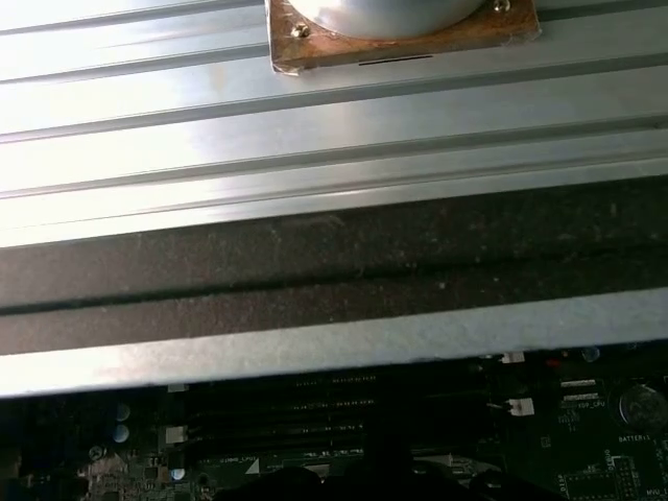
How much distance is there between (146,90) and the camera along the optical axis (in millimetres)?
253

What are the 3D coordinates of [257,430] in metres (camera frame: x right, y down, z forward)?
(-0.034, 0.077, 0.182)

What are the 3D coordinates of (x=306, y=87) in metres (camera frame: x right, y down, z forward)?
(-0.016, -0.099, 0.241)

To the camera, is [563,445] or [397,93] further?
[397,93]

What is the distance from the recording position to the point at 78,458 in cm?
18.6

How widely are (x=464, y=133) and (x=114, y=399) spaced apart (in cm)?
22.5

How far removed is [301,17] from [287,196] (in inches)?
4.30

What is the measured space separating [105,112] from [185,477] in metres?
0.213

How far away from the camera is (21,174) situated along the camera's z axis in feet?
0.814

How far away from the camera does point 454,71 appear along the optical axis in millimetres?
237

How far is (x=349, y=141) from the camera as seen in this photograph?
23.4 centimetres

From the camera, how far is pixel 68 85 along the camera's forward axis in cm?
26.0

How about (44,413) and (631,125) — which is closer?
(44,413)

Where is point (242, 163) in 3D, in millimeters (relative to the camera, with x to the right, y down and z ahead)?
(-52, -53, 237)

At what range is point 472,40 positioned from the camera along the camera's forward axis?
0.234 meters

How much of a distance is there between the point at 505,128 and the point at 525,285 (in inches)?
8.30

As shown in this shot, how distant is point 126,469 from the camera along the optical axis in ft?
0.604

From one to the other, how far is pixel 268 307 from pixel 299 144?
0.658ft

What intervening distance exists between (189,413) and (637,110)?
283 millimetres

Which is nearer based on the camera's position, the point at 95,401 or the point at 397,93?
the point at 95,401

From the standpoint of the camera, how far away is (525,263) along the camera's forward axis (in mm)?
48
